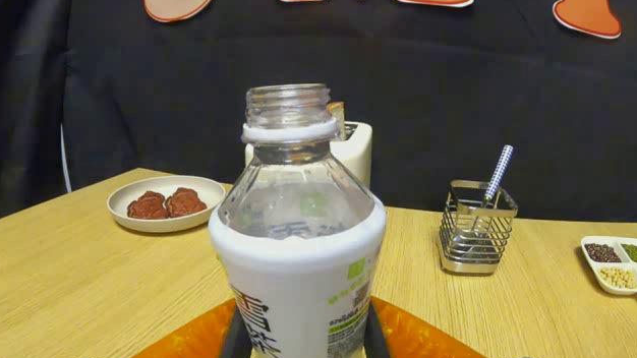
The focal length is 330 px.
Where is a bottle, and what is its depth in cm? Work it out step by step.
Pixel: (297, 221)
Opposite edges: (211, 244), (375, 264)
Size in pixels = √((375 − 211)² + (264 − 244)²) = 165 px
Real size ≈ 4.9 cm
Distance = focal length × real size ÷ size in pixels = 330 × 4.9 ÷ 165 = 9.8 cm
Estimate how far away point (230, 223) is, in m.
0.09
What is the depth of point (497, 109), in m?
0.44
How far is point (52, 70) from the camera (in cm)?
76.7
